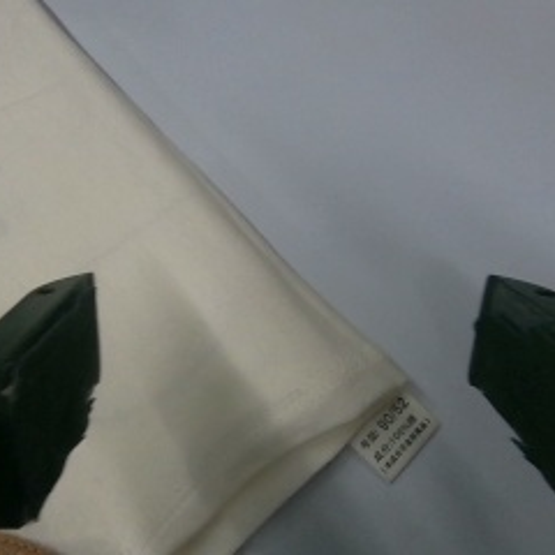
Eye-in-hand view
### Whats the length of the small white label located at 396,438
Answer in a sentence.
The longest visible dimension of the small white label located at 396,438 is 1.9cm.

### The small white label located at 396,438 — how wide is it in reality? Answer in a sentence.
The small white label located at 396,438 is approximately 1.2cm in width.

